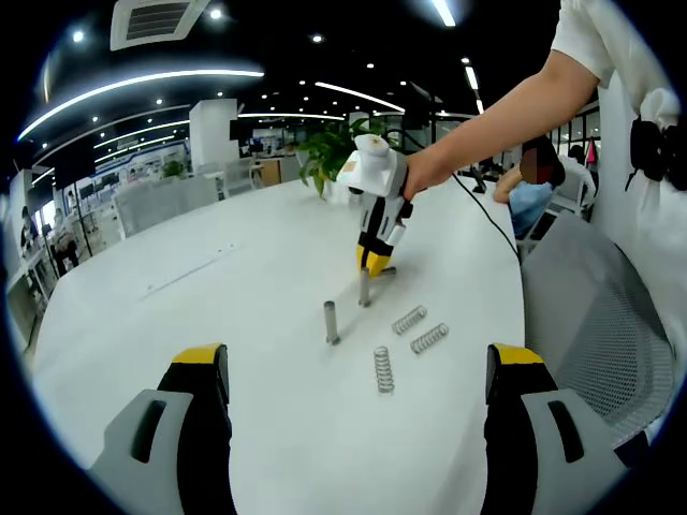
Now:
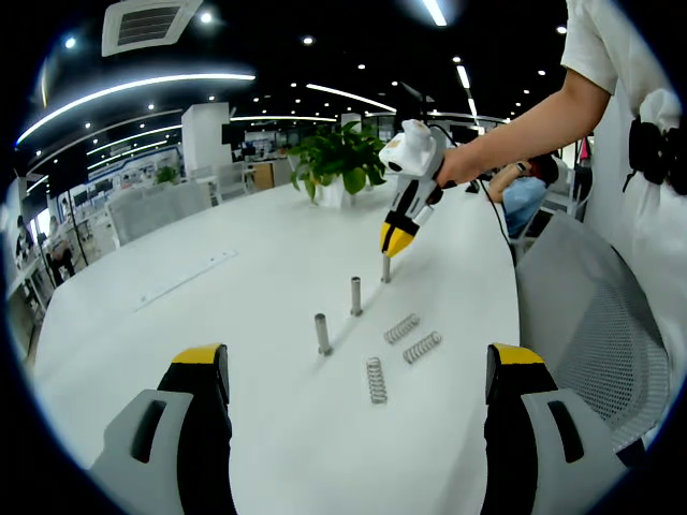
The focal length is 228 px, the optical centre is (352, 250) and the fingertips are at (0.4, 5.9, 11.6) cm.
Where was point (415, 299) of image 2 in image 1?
[421, 294]
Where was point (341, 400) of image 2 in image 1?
[348, 389]
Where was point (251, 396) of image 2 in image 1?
[255, 386]
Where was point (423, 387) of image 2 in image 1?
[429, 378]
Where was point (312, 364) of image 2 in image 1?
[319, 353]
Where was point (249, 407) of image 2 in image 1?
[253, 397]
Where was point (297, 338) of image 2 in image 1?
[304, 327]
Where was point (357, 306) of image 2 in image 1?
[366, 297]
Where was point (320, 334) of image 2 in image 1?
[328, 322]
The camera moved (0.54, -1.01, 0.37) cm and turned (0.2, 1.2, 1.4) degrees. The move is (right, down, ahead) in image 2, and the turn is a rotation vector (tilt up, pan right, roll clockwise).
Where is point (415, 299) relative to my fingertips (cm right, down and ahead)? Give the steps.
In image 1: (421, 294)
Lens distortion: small
Corrected for the turn = (421, 294) rotated by (-0.2, -1.2, -1.4) degrees = (417, 293)
Parallax in y = 293 - 299 = -6 px, too small to triangulate
Depth by eye ≈ 33.5 cm
Right of the camera ≈ 9.8 cm
Down from the camera ≈ 7.6 cm
From the fingertips = (right, down, depth) - fingertips = (9.8, 7.6, 33.5) - (0.4, 5.9, 11.6) = (9.4, 1.7, 21.9) cm
Would closing now pinch that exact spot? no
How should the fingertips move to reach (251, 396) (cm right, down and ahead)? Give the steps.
In image 1: (255, 386)
Lens distortion: too large to triangulate
Depth by eye ≈ 18.8 cm
Right of the camera ≈ -10.7 cm
Down from the camera ≈ 15.6 cm
From the fingertips = (right, down, depth) - fingertips = (-10.7, 15.6, 18.8) - (0.4, 5.9, 11.6) = (-11.1, 9.7, 7.2) cm
Would closing now pinch that exact spot? no
